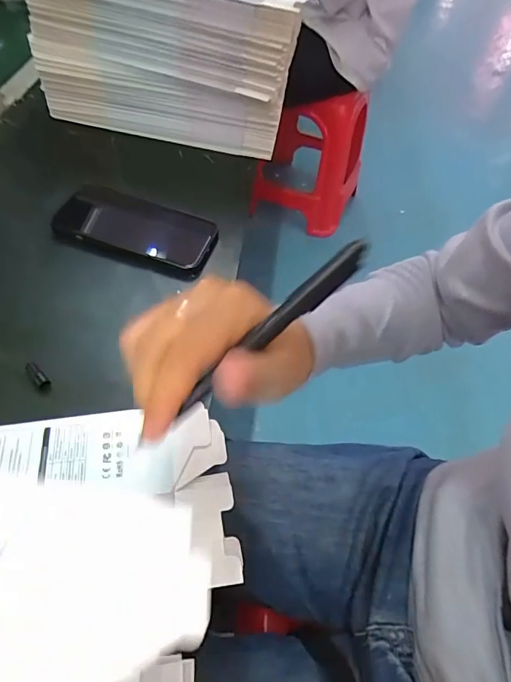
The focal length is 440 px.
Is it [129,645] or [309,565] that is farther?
[309,565]

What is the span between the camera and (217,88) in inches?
18.32

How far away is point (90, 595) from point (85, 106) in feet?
1.759

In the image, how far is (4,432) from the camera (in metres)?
0.296

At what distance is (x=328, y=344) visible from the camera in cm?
26.6

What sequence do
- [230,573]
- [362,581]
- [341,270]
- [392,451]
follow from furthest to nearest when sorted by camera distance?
[392,451]
[362,581]
[230,573]
[341,270]

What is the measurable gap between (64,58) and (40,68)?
0.031 meters

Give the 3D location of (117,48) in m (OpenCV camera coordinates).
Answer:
(-0.145, -0.308, 0.464)

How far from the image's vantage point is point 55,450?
0.953 ft

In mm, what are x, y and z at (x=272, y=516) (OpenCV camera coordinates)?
(16, 168, 422)

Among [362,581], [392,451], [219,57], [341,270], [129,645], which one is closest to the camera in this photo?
[129,645]

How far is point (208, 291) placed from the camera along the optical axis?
0.700ft

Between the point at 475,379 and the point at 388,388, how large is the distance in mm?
101

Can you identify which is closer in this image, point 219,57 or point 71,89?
point 219,57

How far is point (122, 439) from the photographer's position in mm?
300

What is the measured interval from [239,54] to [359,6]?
2.815 feet

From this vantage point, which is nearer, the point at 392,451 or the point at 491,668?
the point at 491,668

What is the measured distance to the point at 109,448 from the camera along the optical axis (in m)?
0.296

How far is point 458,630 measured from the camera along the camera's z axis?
0.303 metres

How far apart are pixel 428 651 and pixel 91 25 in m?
0.638

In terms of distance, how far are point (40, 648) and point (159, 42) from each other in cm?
51.3

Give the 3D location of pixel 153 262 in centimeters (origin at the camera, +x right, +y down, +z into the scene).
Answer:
(-9.5, -7.3, 41.0)

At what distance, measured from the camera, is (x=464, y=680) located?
0.289 meters
